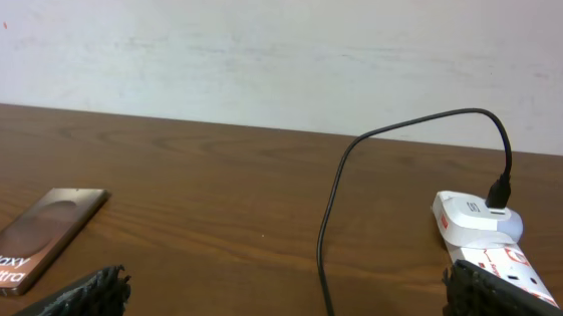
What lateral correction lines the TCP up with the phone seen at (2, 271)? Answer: 10.2 inches to the left, approximately.
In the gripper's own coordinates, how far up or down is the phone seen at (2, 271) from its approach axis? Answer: It's 5.4 inches down.
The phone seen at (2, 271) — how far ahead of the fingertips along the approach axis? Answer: Looks like 6.5 inches.
